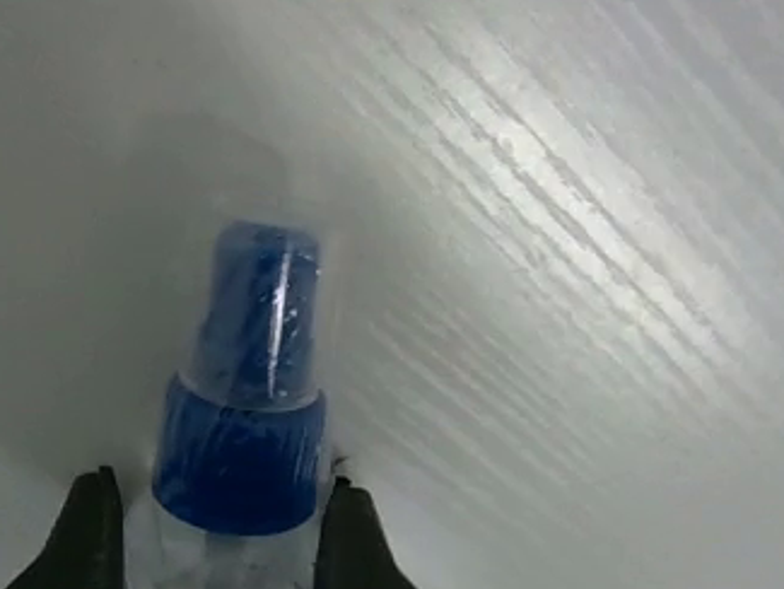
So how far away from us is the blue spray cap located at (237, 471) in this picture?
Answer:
12 cm
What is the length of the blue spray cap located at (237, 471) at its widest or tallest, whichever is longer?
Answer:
4 cm
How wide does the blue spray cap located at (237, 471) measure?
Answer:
2 cm
